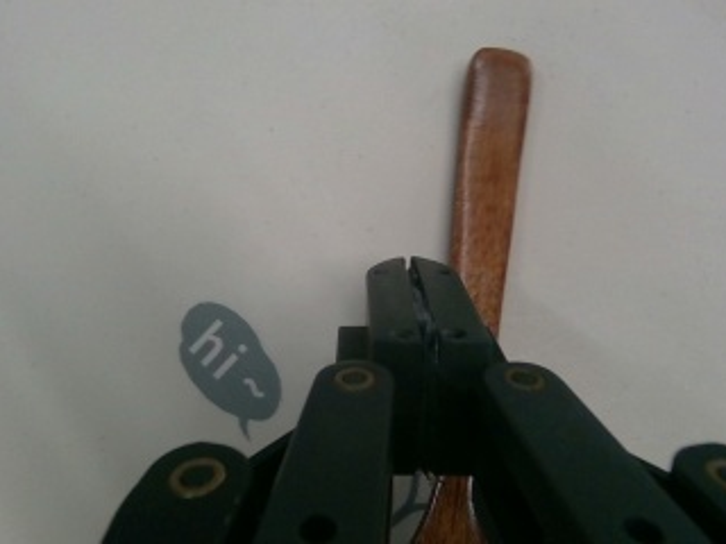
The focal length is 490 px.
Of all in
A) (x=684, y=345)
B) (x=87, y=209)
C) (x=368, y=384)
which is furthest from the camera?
(x=87, y=209)

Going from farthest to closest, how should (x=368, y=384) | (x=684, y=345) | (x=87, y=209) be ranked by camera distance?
(x=87, y=209) > (x=684, y=345) > (x=368, y=384)

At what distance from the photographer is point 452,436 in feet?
0.252

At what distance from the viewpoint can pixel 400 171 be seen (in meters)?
0.127

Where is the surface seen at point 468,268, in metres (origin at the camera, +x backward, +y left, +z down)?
(-0.118, -0.025, -0.001)

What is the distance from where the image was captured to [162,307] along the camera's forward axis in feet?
0.407

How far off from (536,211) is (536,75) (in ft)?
0.125

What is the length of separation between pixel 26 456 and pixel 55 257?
0.050 metres

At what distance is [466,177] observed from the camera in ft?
0.406

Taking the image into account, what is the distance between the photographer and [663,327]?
113 millimetres

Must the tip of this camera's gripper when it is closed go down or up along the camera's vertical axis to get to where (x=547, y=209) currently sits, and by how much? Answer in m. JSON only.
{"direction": "up", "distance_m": 0.022}

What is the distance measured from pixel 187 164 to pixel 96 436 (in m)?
0.072

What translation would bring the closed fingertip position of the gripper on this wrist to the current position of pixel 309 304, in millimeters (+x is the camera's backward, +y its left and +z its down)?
(-8, 23, 2)

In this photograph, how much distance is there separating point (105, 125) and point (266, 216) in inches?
2.17

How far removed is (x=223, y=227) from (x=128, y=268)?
0.088 ft

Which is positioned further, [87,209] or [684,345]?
[87,209]

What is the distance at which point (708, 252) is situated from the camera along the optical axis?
0.116 m

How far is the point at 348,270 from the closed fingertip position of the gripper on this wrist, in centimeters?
1.8

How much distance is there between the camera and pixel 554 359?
0.113m

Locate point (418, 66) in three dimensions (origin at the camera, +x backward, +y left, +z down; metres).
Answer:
(-0.133, -0.015, -0.056)

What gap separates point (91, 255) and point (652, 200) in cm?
14.3

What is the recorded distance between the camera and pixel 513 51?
0.431ft

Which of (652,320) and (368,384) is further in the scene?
(652,320)

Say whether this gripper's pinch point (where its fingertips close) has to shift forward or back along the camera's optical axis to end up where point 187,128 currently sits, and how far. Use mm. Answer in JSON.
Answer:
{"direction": "forward", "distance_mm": 23}

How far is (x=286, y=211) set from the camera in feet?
0.416

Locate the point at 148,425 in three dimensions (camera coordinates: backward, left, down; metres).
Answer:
(-0.118, 0.051, 0.037)
